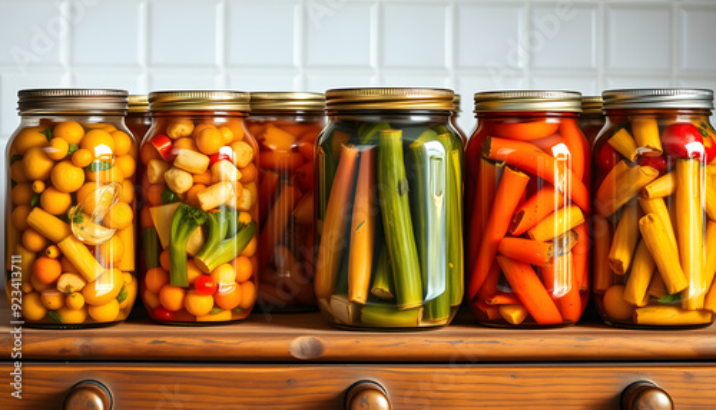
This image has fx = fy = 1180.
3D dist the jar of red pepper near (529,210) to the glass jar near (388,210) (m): 0.104
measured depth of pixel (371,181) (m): 0.844
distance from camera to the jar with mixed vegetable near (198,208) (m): 0.863
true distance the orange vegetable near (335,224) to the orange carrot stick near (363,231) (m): 0.024
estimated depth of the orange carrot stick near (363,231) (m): 0.844
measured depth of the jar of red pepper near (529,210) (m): 0.859
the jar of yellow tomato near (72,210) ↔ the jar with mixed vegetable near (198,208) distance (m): 0.090
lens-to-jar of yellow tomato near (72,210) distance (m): 0.852
